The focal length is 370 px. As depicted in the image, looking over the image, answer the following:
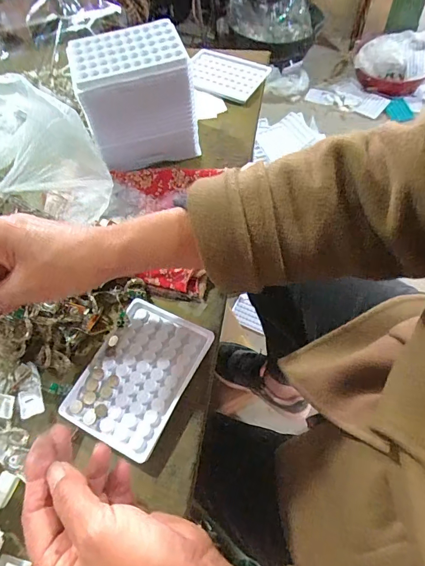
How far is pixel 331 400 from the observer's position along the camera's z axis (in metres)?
0.381

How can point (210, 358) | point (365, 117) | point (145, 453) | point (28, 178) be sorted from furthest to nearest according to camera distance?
1. point (365, 117)
2. point (28, 178)
3. point (210, 358)
4. point (145, 453)

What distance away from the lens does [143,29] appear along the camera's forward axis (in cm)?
43.1

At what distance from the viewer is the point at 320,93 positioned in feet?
5.587

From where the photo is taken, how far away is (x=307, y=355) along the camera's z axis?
466mm

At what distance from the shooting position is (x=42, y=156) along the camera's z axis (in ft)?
1.345

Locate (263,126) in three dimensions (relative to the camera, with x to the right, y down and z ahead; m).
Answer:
(0.152, -0.466, 1.101)

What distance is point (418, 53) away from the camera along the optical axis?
162.0 centimetres

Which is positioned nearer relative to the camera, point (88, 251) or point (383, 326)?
point (88, 251)

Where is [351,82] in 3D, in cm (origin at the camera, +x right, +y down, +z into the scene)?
(64.9, -93.3, 173.1)

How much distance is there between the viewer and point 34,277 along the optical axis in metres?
0.266

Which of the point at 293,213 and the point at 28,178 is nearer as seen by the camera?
the point at 293,213

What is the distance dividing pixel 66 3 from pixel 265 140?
67.8 cm

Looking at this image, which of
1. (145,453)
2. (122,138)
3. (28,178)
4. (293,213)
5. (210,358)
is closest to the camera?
(293,213)

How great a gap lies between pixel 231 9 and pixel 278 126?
0.924m

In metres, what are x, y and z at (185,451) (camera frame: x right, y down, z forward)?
(-0.024, 0.148, 0.326)

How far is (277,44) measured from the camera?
1719 millimetres

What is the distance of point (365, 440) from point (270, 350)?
16.75 inches

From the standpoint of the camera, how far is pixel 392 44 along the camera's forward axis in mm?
1555

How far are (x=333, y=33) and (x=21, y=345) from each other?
2033 mm

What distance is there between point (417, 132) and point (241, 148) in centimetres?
30.8

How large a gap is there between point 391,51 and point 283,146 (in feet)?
3.077

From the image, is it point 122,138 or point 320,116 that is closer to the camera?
point 122,138
